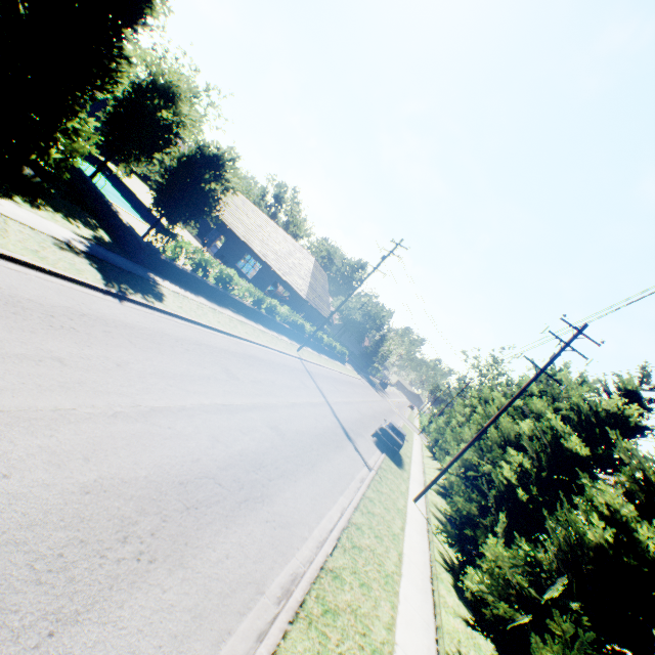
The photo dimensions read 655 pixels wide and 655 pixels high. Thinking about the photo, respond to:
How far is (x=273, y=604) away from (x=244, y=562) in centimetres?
76

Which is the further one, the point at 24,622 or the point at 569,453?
the point at 569,453

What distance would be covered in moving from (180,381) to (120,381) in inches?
75.5

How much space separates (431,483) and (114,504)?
49.0ft

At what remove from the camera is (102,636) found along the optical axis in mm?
3291

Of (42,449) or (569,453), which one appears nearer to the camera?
(42,449)

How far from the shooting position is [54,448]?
14.7 feet

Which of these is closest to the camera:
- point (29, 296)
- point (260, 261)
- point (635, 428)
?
point (29, 296)

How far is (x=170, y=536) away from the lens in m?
4.73

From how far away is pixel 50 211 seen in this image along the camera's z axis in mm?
11102

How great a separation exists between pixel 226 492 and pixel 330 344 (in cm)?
3531

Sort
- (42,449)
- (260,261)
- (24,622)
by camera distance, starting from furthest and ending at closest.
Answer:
(260,261) → (42,449) → (24,622)

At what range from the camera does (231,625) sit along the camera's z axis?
14.4 feet

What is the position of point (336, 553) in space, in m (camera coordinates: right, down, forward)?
(0.20, 5.10, 7.39)

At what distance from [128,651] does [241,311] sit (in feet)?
61.6

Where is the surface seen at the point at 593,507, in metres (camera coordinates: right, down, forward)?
(6.38, 4.31, 7.86)

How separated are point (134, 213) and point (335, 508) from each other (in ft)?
96.7

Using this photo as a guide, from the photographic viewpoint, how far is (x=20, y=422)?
173 inches

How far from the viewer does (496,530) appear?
12484mm

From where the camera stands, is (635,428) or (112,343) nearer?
(112,343)

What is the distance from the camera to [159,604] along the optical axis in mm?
3912

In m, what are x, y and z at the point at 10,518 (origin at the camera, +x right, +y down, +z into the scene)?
(-3.37, 2.03, 3.48)

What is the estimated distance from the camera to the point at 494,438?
59.1ft
